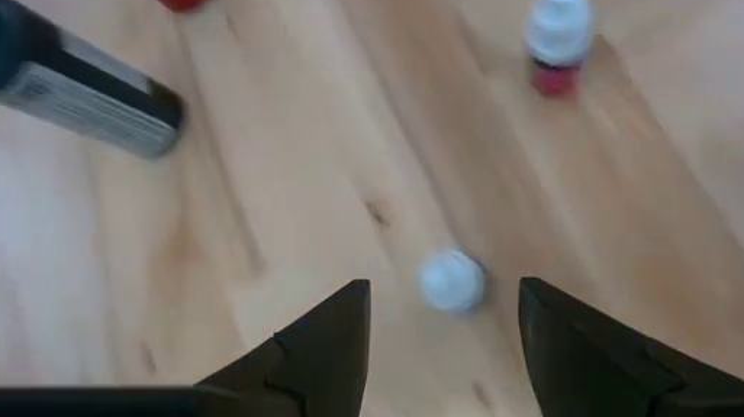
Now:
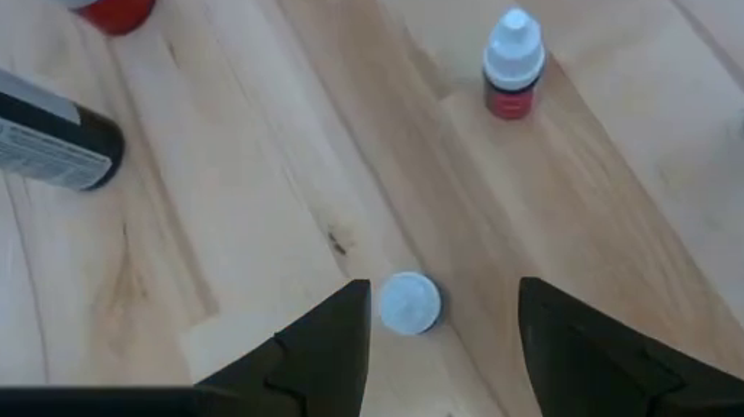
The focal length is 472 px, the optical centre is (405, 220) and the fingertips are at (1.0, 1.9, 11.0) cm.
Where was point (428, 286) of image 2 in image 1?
[467, 263]
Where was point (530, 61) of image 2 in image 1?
[576, 36]
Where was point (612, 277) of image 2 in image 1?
[652, 257]
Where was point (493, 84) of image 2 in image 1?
[537, 60]
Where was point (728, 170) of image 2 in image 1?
out of view
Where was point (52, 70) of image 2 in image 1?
[128, 45]
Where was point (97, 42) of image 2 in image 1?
[167, 19]
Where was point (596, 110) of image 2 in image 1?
[644, 90]
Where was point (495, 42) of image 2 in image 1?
[540, 15]
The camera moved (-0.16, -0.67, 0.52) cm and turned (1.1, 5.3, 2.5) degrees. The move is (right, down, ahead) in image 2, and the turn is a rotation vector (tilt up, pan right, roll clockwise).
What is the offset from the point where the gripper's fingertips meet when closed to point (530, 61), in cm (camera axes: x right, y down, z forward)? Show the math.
Same point in image 1: (576, 36)
Lens distortion: small
Corrected for the turn = (576, 36) rotated by (-1.1, -5.3, -2.5) degrees = (519, 45)
Disparity in y = 45 - 61 = -16 px
Pixels from centre = 45 - 220 = -175 px
Depth = (focal length * move down - pixels from centre * move ahead) / disparity = (472 * (-0.67) - (-175) * 0.52) / (-16) = (-316.24 - (-91)) / (-16) = -225.24 / (-16) = 14.1 cm
Right of the camera = (x - centre x) * depth / focal length = (530 - 405) * 14.1 / 472 = 3.7 cm
Down from the camera = (y - centre y) * depth / focal length = (61 - 220) * 14.1 / 472 = -4.7 cm
Offset = (right, down, depth) - fingertips = (3.7, -4.7, 14.1) - (1.0, 1.9, 11.0) = (2.7, -6.6, 3.1) cm
Between the fingers? no
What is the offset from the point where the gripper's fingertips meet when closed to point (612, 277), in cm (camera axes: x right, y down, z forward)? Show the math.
Same point in image 1: (652, 257)
Lens distortion: small
Corrected for the turn = (652, 257) rotated by (-1.1, -5.3, -2.5) degrees = (601, 255)
Disparity in y = 255 - 277 = -22 px
Pixels from centre = 255 - 220 = 35 px
Depth = (focal length * move down - pixels from centre * move ahead) / disparity = (472 * (-0.67) - 35 * 0.52) / (-22) = (-316.24 - 18.2) / (-22) = -334.44 / (-22) = 15.2 cm
Right of the camera = (x - centre x) * depth / focal length = (612 - 405) * 15.2 / 472 = 6.7 cm
Down from the camera = (y - centre y) * depth / focal length = (277 - 220) * 15.2 / 472 = 1.8 cm
Offset = (right, down, depth) - fingertips = (6.7, 1.8, 15.2) - (1.0, 1.9, 11.0) = (5.7, -0.1, 4.2) cm
Between the fingers? no
